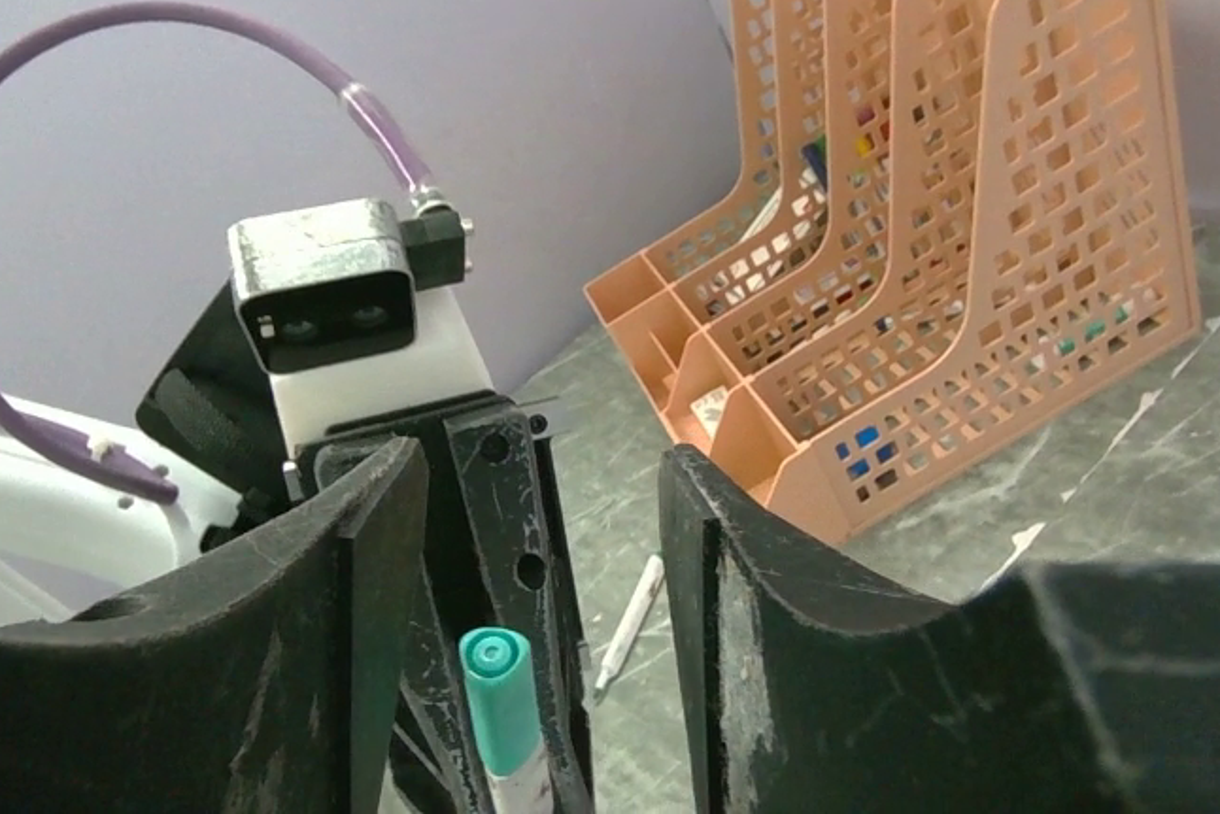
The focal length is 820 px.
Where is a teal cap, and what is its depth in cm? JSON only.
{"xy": [497, 652], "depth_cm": 14.4}
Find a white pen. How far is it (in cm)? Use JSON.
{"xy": [618, 644], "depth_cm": 55.0}
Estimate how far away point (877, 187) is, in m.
0.597
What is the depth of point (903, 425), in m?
0.496
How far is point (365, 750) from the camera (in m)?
0.103
